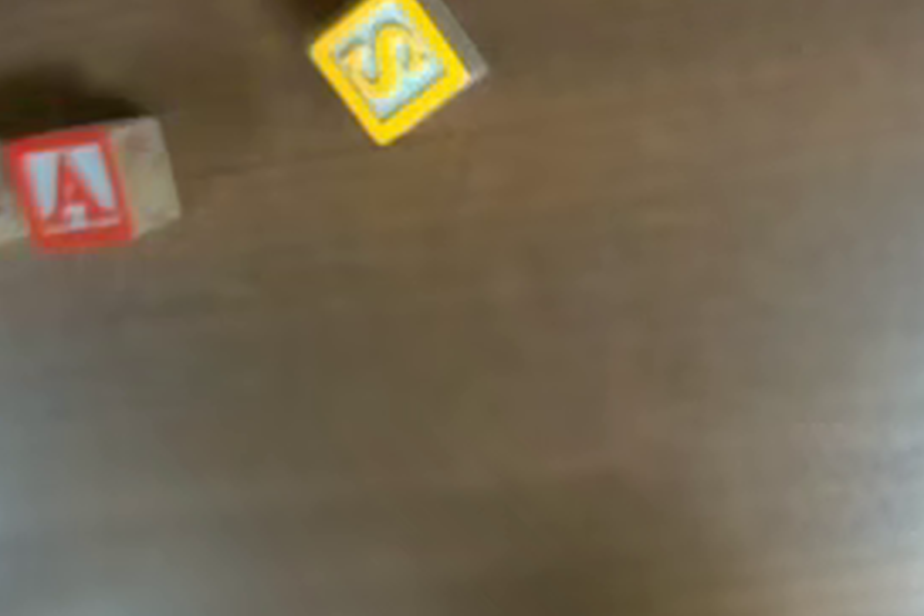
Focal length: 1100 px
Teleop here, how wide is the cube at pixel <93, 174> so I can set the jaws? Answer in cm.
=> 4 cm.
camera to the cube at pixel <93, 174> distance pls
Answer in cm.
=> 29 cm.
